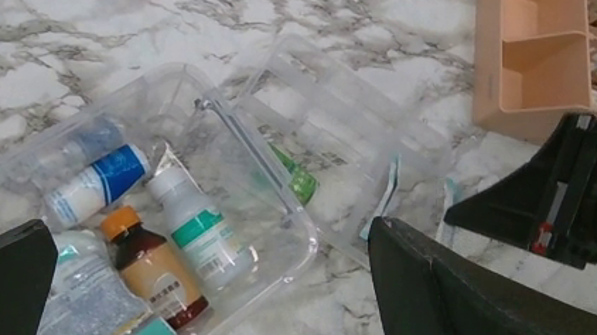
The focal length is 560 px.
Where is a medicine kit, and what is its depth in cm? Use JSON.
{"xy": [186, 200], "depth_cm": 43.1}
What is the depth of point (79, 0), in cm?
50.2
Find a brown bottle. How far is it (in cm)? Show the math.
Pixel: (149, 263)
Edge pixels: (127, 284), (173, 251)
Size in the image = √((173 - 127)² + (284 - 251)²) = 57 px
True size ≈ 4.1 cm
Distance from the camera = focal length × true size / size in the image = 560 × 4.1 / 57 = 40.3 cm
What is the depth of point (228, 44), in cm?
52.9
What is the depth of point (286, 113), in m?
0.524
